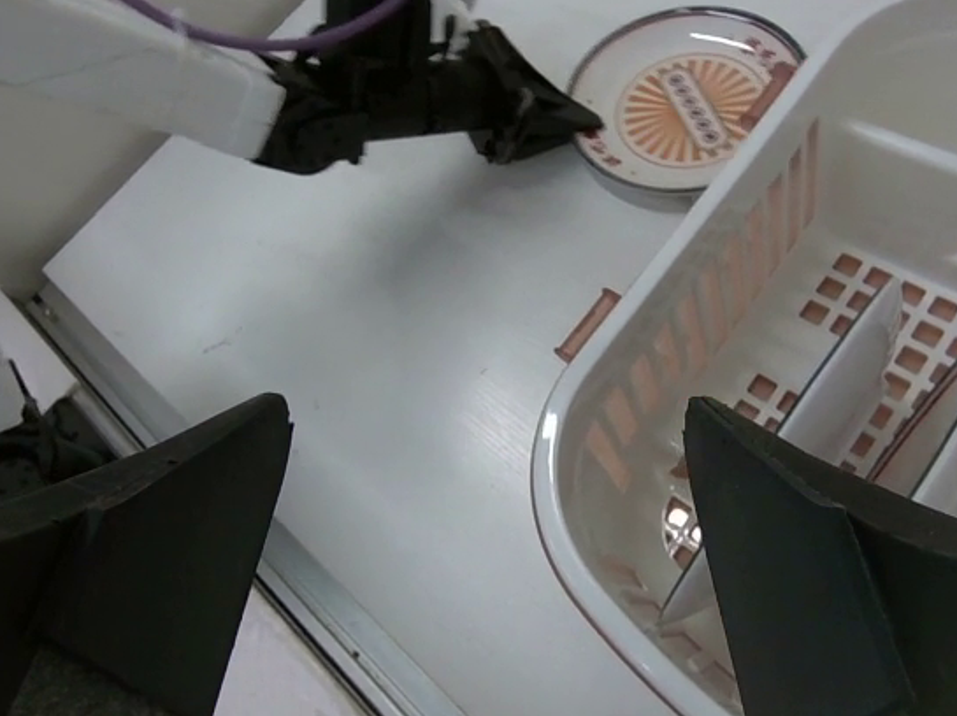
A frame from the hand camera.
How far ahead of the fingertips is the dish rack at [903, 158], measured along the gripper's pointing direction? About 9.8 in along the axis.
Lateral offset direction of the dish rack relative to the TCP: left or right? Right.
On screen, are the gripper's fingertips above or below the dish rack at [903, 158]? In the shot, the gripper's fingertips are below the dish rack at [903, 158].
